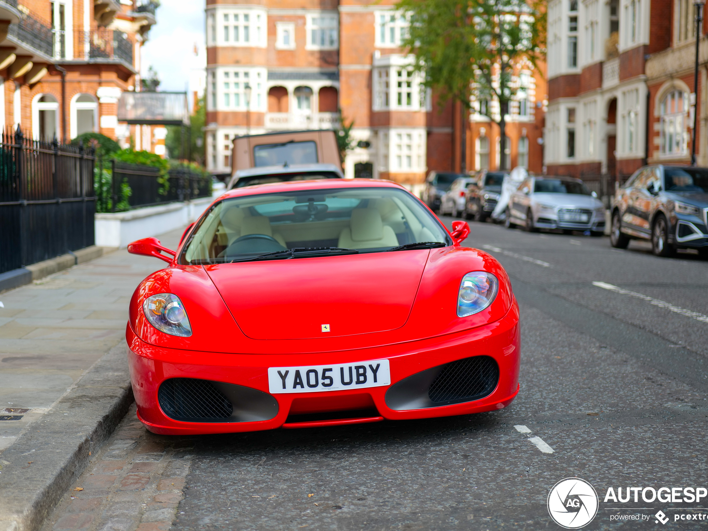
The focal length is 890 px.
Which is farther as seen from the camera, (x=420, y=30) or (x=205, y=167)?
(x=205, y=167)

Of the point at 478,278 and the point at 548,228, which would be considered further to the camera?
the point at 548,228

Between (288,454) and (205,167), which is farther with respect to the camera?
(205,167)

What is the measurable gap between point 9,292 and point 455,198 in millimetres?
25632

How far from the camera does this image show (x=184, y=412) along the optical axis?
4286 millimetres

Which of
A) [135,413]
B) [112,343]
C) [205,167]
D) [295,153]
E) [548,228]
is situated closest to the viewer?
[135,413]

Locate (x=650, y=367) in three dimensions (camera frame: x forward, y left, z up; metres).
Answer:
(6.22, -2.06, -0.71)

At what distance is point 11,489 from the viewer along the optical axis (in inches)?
136

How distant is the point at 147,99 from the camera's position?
33517mm

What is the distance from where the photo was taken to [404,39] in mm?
43710

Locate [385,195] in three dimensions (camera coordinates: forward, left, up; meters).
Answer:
(5.87, -0.20, 0.46)

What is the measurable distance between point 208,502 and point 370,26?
6299 centimetres

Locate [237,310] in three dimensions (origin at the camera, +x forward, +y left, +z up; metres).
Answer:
(4.33, 0.57, -0.22)

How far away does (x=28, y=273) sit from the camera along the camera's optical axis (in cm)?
1068

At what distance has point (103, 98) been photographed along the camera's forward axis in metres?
34.6

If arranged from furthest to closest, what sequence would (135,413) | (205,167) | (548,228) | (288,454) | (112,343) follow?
1. (205,167)
2. (548,228)
3. (112,343)
4. (135,413)
5. (288,454)

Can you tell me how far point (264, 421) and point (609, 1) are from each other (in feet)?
126

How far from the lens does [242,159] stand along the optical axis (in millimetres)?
15404

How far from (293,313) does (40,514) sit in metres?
1.46

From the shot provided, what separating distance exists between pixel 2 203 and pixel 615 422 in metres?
7.64

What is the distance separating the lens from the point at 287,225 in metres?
6.71

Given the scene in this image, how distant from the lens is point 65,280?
37.1 ft

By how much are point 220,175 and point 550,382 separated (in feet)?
169
